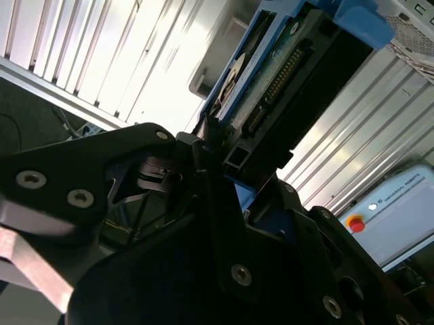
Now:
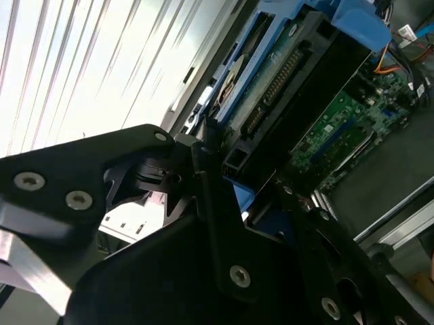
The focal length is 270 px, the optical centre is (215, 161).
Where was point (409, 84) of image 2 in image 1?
out of view
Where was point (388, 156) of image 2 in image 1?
out of view
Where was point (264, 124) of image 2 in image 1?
moved
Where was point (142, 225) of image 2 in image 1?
hidden
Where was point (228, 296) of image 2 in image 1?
on the gripper
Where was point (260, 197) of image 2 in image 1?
moved
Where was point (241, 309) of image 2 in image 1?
on the gripper
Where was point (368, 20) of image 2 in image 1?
moved
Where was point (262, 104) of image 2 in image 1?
moved
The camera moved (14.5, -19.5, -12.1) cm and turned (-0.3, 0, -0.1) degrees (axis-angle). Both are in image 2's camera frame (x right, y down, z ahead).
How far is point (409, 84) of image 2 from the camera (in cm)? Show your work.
In image 1: out of view, so can't triangulate
Depth ≈ 40.4 cm
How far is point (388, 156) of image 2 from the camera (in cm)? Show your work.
In image 1: out of view, so can't triangulate
Depth ≈ 46.4 cm
